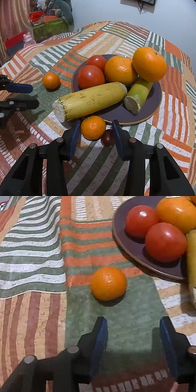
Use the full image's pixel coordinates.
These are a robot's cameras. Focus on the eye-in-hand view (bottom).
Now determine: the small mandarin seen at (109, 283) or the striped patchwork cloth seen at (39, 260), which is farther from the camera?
striped patchwork cloth
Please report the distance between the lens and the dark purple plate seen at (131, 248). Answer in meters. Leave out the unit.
0.182
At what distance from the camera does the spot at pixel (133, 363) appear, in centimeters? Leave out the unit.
12.3
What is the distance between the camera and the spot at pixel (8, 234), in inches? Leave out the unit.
8.8
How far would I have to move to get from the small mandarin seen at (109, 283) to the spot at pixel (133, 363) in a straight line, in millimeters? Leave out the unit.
76
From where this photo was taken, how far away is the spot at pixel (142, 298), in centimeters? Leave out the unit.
15.8
